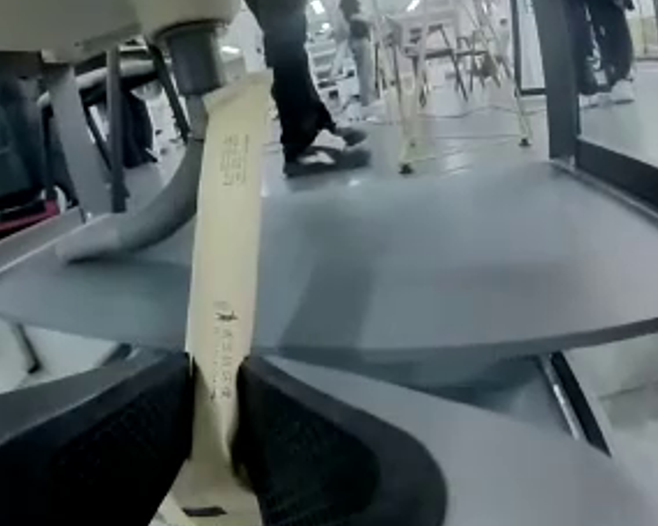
Relative to the camera, is the spot at (x=515, y=68) farther off than the long flat beige handle @ (x=225, y=263)? (Y/N)
=> Y.
At what distance from the camera does the spot at (x=295, y=427) appear?
=> 9.0cm.
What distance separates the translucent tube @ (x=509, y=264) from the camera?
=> Translucent tube not visible.
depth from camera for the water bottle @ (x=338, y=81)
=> Not found.
Determine the distance from the spot at (x=483, y=184) to the spot at (x=221, y=441).
=> 32.0cm.
